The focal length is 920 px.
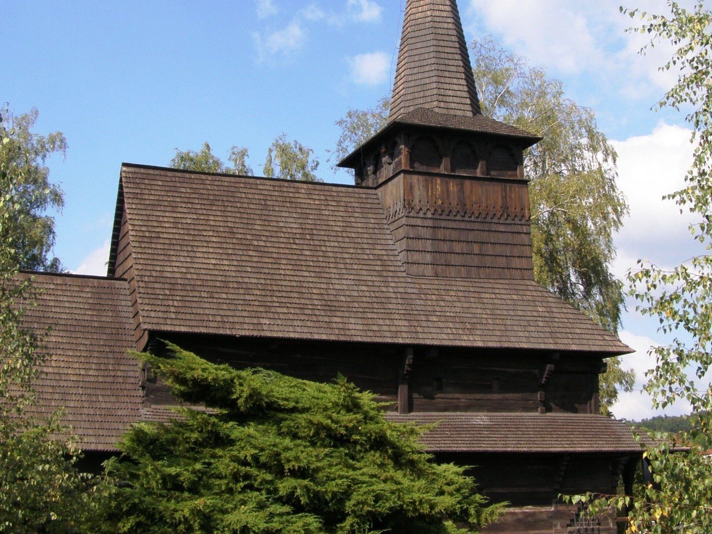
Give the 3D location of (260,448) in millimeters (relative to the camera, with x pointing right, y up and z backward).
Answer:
(-909, -1726, -8778)

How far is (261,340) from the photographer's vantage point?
643 inches

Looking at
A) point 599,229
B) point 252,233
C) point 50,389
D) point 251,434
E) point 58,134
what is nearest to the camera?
point 251,434

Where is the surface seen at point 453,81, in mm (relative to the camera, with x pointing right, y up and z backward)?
(2293, 4390, -21513)

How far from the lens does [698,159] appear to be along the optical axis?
22.8ft

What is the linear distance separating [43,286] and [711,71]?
13579mm

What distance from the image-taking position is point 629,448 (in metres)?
16.9

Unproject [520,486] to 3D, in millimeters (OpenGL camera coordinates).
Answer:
(3013, -4009, -16948)

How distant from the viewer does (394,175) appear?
65.5 ft

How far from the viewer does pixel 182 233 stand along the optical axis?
17.8 metres

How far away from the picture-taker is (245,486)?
8.63m

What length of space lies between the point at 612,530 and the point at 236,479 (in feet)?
37.0

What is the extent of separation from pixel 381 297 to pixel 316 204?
124 inches

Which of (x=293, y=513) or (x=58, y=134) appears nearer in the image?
(x=293, y=513)

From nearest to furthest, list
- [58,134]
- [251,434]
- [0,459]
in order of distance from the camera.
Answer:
[0,459] → [251,434] → [58,134]

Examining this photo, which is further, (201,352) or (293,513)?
(201,352)

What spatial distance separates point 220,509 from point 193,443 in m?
0.94

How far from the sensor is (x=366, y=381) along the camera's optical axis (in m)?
17.1

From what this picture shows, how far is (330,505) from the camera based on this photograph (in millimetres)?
8585

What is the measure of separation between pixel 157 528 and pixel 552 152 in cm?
2198

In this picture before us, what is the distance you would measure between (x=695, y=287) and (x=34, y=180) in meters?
26.6

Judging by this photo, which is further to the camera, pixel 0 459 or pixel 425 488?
pixel 425 488

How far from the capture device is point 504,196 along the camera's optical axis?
20.3 meters
